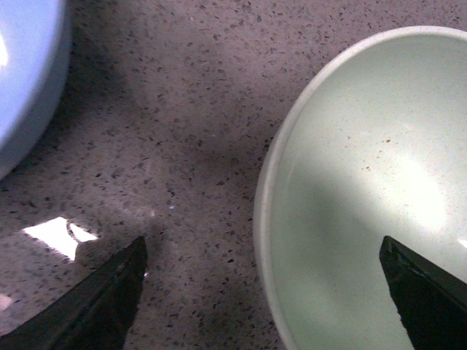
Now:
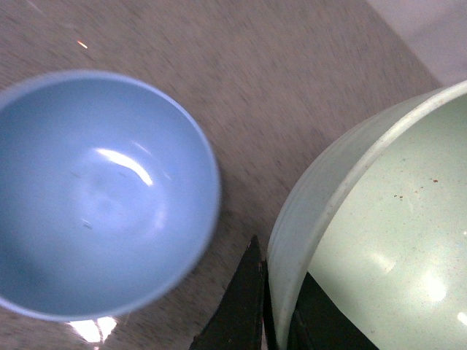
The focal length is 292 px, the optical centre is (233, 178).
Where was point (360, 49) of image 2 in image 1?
out of view
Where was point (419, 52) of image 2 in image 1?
out of view
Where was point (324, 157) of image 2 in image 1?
moved
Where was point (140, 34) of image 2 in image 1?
out of view
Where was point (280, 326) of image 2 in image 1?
on the gripper
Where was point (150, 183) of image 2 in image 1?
out of view
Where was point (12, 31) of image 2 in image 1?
out of view
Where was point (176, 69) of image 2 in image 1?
out of view
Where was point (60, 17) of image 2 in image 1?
out of view
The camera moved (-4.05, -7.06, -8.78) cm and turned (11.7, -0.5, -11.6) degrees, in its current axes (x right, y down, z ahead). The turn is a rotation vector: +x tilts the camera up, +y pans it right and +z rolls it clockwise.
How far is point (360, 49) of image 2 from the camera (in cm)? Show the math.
In image 1: out of view, so can't triangulate
Depth ≈ 30.2 cm
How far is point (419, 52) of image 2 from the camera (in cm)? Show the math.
In image 1: out of view, so can't triangulate
Depth ≈ 32.3 cm
